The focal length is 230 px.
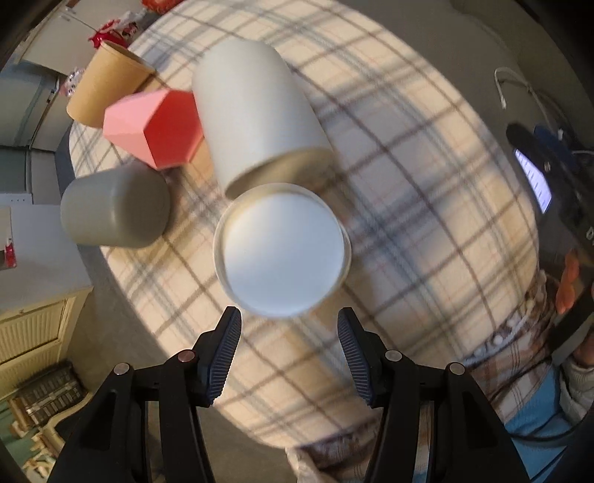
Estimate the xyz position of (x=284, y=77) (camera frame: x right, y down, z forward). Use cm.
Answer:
(-0.2, -10.3, 10.5)

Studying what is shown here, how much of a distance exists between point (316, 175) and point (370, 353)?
125 millimetres

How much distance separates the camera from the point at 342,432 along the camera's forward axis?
0.185 metres

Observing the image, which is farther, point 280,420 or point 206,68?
point 280,420

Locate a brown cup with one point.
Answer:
(108, 84)

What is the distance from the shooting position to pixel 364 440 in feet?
0.583

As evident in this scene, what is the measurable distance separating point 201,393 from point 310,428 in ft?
0.638

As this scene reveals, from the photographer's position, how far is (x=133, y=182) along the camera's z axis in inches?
5.09

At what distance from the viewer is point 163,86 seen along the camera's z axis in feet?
0.563

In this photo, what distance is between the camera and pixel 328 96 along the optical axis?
152mm

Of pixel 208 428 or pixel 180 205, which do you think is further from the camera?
pixel 208 428

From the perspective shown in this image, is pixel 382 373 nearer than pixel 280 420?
Yes

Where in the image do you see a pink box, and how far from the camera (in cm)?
[156, 126], 12.0 cm

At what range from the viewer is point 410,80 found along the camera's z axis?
13.6 centimetres

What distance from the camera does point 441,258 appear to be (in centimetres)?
15.3

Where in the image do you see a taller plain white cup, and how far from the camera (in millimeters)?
(256, 119), 98 millimeters

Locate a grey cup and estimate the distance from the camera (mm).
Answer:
(115, 204), 122 mm

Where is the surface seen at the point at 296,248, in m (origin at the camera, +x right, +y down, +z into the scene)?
(0.003, -0.002, 0.092)

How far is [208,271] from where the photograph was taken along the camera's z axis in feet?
0.601

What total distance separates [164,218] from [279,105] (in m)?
0.131

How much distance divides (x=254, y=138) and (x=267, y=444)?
300 millimetres
